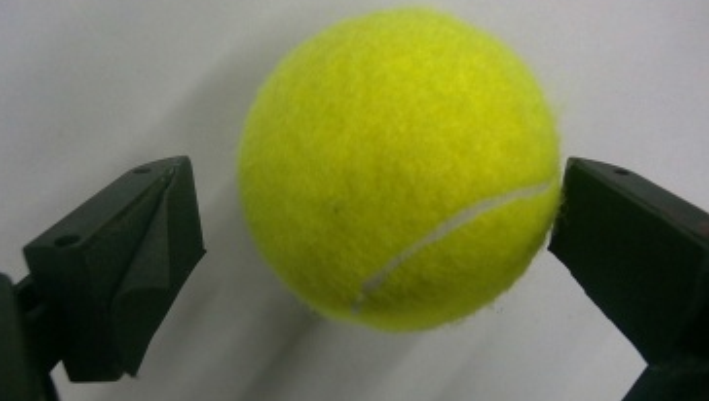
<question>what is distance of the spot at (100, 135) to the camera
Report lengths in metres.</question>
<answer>0.11 m.</answer>
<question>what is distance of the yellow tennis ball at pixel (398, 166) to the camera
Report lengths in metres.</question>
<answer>0.06 m.</answer>
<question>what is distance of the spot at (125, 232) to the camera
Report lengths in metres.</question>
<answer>0.07 m.</answer>
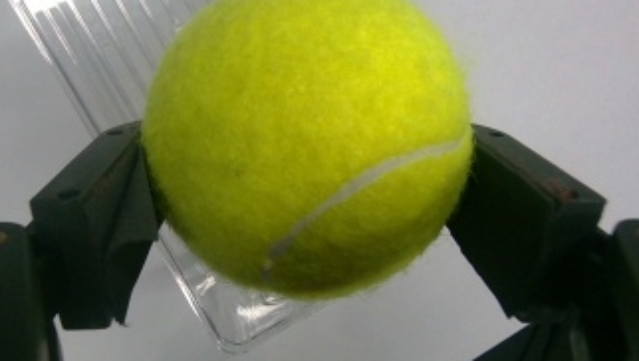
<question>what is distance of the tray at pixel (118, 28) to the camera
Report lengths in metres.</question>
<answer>0.20 m.</answer>
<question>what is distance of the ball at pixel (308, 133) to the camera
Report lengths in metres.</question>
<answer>0.06 m.</answer>
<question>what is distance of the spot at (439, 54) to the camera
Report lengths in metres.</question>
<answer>0.07 m.</answer>
